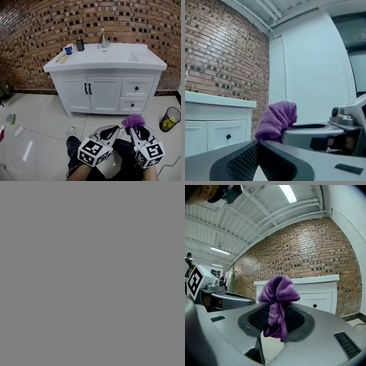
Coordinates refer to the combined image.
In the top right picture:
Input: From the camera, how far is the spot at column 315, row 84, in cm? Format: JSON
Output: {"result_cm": 133.7}
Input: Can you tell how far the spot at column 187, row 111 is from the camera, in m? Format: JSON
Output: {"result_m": 0.279}
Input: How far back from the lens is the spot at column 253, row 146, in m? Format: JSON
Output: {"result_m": 0.084}
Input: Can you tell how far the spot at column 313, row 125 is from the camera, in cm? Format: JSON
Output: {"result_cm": 17.5}
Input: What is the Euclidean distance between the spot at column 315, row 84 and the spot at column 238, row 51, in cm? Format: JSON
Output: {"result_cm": 128.4}
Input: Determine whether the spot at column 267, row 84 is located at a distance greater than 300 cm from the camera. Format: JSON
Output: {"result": false}
